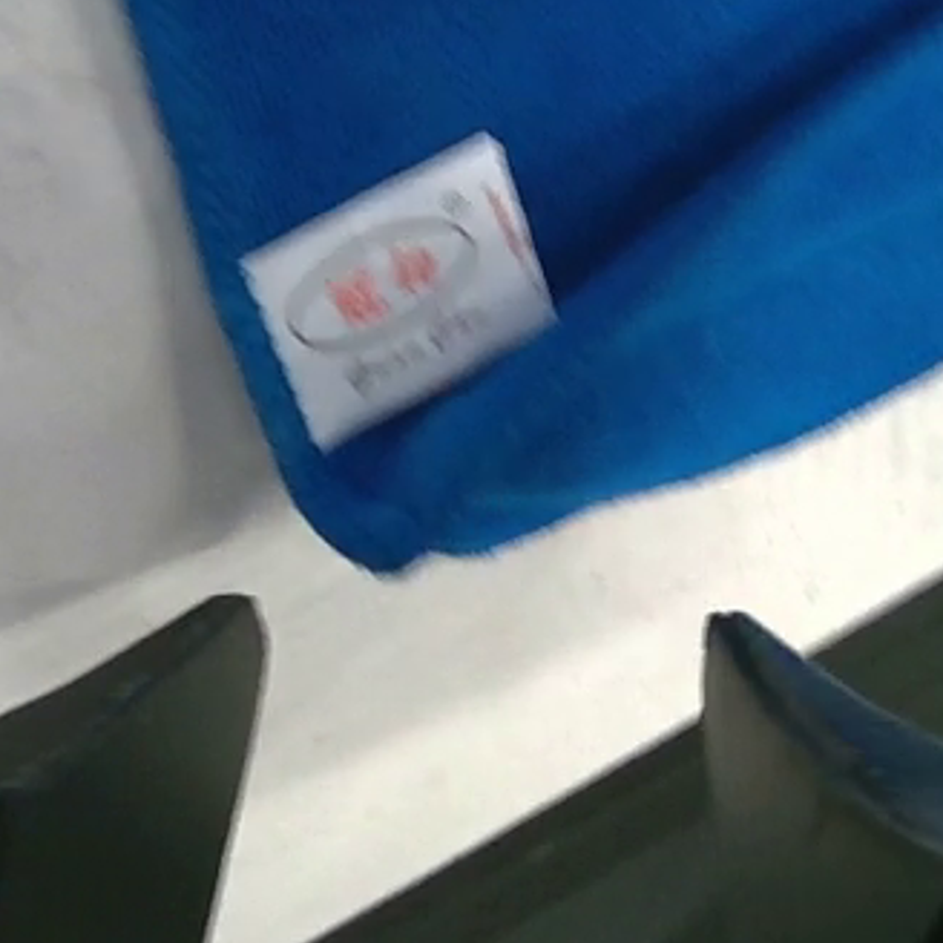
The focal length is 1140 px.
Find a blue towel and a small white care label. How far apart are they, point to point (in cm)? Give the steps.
Blue towel: pixel (843, 79), depth ≈ 16.3 cm
Small white care label: pixel (401, 288), depth ≈ 15.1 cm
Offset across the image ≈ 7.1 cm
Depth offset = 16.3 - 15.1 = 1.2 cm
Total distance = sqrt(offset across the image^2 + depth offset^2) = sqrt(7.1^2 + 1.2^2) = 7.2 cm
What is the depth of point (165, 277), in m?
0.139
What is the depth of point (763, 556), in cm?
22.1
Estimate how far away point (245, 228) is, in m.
0.138
